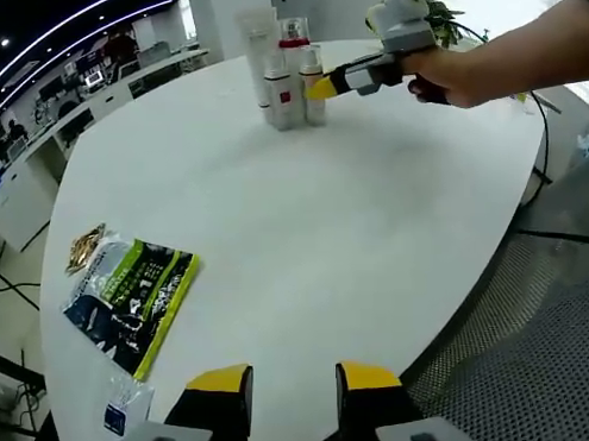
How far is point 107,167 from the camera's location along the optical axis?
1.264ft

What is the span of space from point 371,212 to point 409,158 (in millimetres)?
114

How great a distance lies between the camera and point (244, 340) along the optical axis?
0.155 metres

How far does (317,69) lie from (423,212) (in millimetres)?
230

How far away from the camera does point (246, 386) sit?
0.082 m

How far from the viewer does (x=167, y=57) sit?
8.294ft

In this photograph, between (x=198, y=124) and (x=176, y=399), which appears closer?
(x=176, y=399)

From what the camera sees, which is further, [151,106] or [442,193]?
[151,106]

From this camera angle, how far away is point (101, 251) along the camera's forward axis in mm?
229

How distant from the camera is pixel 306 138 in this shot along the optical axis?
1.073ft

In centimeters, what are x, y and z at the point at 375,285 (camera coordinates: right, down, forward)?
(6.0, 4.7, 17.5)

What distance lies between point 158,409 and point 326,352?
0.129 meters

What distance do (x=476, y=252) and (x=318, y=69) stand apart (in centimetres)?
29.0

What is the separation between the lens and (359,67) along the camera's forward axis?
25.1 cm

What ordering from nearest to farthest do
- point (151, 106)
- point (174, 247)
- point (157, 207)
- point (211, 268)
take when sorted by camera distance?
point (211, 268)
point (174, 247)
point (157, 207)
point (151, 106)

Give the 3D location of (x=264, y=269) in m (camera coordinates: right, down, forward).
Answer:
(-0.023, 0.038, 0.194)

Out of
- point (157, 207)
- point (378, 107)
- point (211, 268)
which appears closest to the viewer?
point (211, 268)

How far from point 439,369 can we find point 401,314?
0.164 feet

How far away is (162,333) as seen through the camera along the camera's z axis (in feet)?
0.528

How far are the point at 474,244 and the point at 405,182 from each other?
9.8 centimetres

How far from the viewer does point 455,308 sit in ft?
0.500

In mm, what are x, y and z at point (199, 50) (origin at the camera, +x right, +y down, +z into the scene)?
(-924, -1743, 1969)

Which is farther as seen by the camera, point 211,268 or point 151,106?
point 151,106
